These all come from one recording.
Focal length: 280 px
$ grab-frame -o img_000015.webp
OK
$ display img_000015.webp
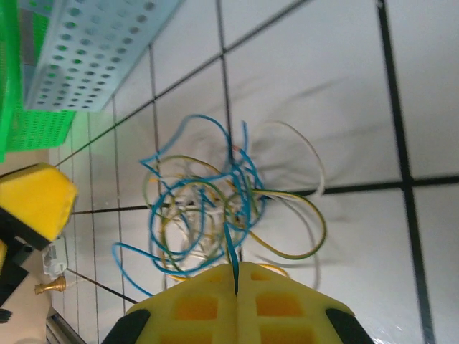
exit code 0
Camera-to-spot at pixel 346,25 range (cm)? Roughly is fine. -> The distance between the lens and the spot at pixel 346,25 is 13 cm.
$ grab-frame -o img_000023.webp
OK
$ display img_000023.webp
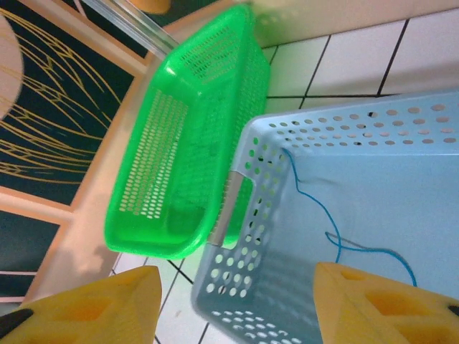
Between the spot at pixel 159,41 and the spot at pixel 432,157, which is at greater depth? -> As for the spot at pixel 159,41 and the spot at pixel 432,157, the farther away is the spot at pixel 159,41.
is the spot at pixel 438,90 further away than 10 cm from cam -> Yes.
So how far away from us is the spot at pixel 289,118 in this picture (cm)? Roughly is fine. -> The spot at pixel 289,118 sits 28 cm from the camera.
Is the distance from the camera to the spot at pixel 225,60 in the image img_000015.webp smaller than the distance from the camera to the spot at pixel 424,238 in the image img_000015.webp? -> No.
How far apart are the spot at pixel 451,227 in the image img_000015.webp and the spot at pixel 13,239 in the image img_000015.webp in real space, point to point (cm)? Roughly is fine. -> Taking depth into account, the spot at pixel 451,227 in the image img_000015.webp and the spot at pixel 13,239 in the image img_000015.webp are 27 cm apart.
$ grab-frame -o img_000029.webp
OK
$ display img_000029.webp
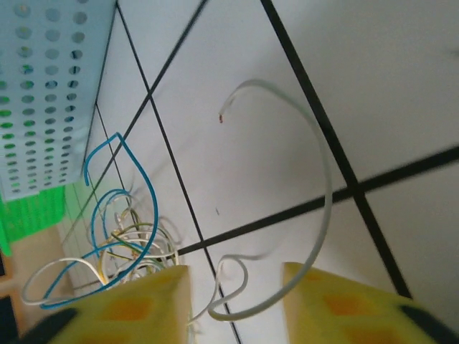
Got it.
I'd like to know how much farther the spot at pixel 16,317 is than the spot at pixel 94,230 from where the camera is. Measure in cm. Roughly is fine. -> The extra depth of the spot at pixel 16,317 over the spot at pixel 94,230 is 25 cm.
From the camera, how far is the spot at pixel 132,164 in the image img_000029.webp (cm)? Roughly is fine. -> The spot at pixel 132,164 in the image img_000029.webp is at a depth of 22 cm.
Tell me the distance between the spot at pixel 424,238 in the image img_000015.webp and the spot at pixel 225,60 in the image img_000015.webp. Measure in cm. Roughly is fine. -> The Euclidean distance from the spot at pixel 424,238 in the image img_000015.webp to the spot at pixel 225,60 in the image img_000015.webp measures 15 cm.
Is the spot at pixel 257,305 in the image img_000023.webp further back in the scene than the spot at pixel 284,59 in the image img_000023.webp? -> No.
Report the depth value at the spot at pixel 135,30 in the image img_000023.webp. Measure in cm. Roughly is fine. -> The camera depth at the spot at pixel 135,30 in the image img_000023.webp is 58 cm.
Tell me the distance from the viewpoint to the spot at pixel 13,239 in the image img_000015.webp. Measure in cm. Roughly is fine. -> The distance from the camera to the spot at pixel 13,239 in the image img_000015.webp comes out to 21 cm.
